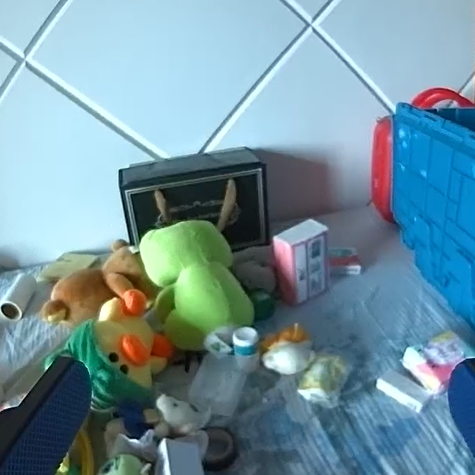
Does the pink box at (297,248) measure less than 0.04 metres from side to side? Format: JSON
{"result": false}

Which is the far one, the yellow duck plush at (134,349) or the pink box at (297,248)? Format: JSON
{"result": "pink box"}

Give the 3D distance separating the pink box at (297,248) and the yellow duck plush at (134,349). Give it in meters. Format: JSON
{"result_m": 0.299}

